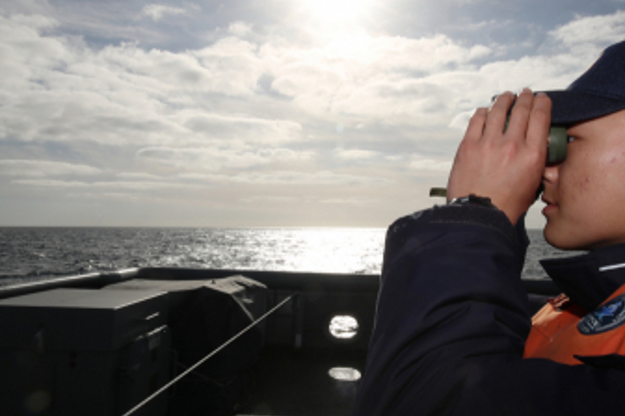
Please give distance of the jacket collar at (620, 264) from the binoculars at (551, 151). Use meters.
0.146 meters.
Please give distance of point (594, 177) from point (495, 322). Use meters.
0.293 meters.
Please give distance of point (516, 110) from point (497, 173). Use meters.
0.085 meters.
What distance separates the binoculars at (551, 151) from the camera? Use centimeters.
81.9 centimeters.
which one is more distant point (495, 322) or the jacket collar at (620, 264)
The jacket collar at (620, 264).
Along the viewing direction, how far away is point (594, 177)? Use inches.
32.2 inches.
